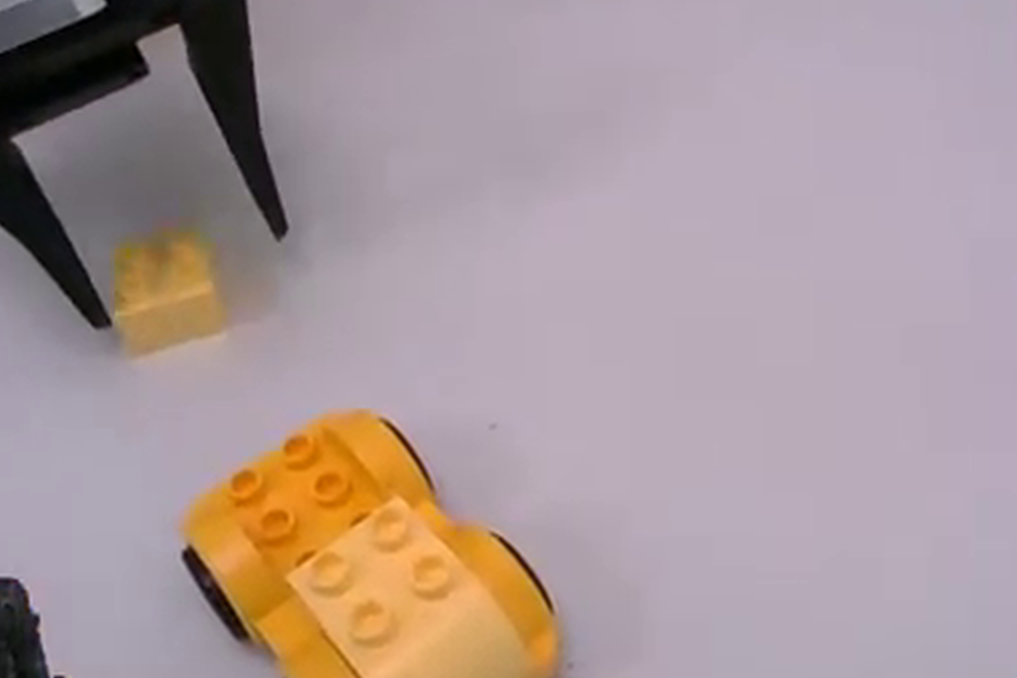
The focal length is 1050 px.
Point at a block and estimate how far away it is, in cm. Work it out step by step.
Position in the image: (164, 276)
Edges: (112, 306), (212, 277)
Size in the image = √((212 − 112)² + (306 − 277)²) = 104 px
Actual size ≈ 3.2 cm
Depth = focal length × actual size / size in the image = 1050 × 3.2 / 104 = 32.3 cm
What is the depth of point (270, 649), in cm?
24.2
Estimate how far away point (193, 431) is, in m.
0.311
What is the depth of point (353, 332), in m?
0.335
